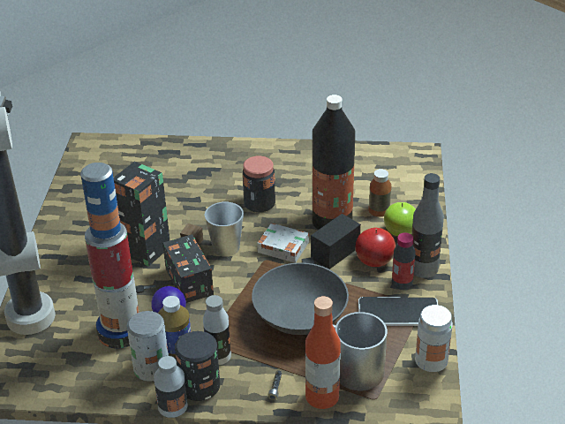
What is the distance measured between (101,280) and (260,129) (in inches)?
88.50

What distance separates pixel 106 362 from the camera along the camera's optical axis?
75.17 inches

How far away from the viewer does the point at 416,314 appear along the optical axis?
77.91 inches

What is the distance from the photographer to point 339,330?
6.043ft

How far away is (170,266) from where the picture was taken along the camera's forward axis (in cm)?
204.9

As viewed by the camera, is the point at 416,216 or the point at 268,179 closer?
the point at 416,216

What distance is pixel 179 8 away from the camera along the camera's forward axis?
4791 mm

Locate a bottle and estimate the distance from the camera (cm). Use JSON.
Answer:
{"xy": [332, 164], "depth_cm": 207.6}

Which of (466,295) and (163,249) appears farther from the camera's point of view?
(466,295)

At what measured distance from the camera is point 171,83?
4.300 m

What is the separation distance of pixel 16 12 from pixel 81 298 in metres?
2.448

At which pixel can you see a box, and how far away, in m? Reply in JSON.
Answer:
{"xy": [335, 241], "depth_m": 2.070}

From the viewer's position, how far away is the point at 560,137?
394.6cm

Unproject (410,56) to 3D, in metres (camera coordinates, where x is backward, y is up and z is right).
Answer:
(-4.443, 0.677, 0.558)

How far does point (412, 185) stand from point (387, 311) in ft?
1.386

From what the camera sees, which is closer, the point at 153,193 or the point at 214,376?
the point at 214,376

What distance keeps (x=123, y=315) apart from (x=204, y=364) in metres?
0.212

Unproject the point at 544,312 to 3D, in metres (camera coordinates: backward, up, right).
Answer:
(-3.206, -0.314, 0.820)

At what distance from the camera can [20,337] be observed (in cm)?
196.3
